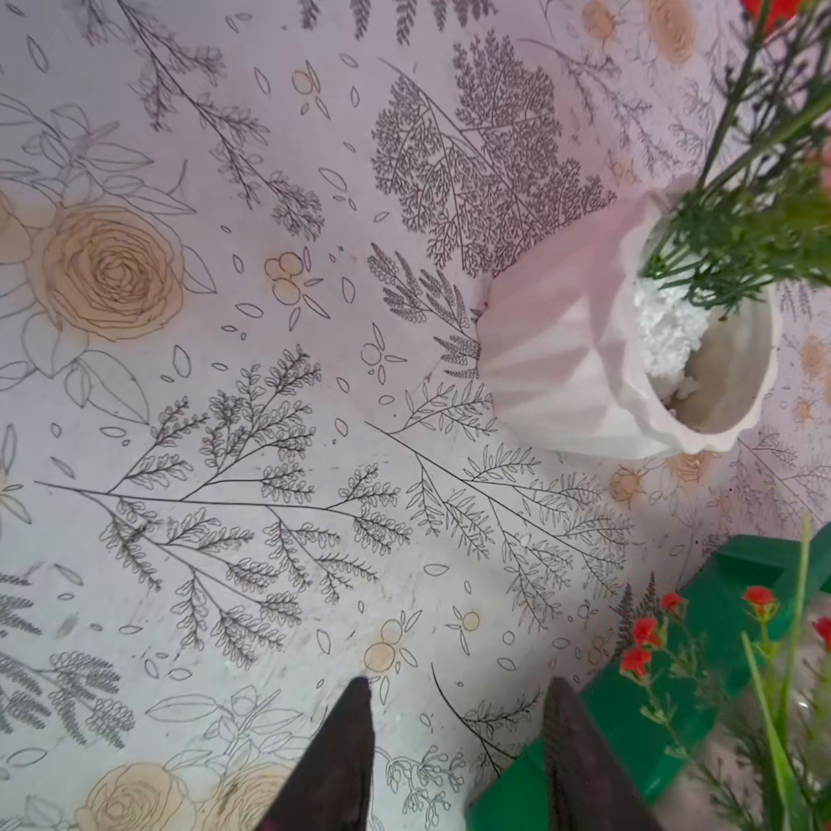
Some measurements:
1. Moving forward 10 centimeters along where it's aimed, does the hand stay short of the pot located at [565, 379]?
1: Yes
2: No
2: No
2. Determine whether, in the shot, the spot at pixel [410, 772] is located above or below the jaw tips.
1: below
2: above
1: below
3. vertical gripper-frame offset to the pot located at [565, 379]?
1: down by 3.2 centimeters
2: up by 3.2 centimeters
2: up by 3.2 centimeters
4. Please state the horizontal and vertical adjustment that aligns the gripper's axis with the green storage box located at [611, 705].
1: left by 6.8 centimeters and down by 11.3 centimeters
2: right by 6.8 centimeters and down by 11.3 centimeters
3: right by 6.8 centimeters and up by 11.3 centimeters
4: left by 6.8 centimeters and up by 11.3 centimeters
2: right by 6.8 centimeters and down by 11.3 centimeters
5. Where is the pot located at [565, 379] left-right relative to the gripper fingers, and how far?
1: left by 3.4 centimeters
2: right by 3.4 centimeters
2: right by 3.4 centimeters
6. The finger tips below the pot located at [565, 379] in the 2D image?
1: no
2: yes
2: yes
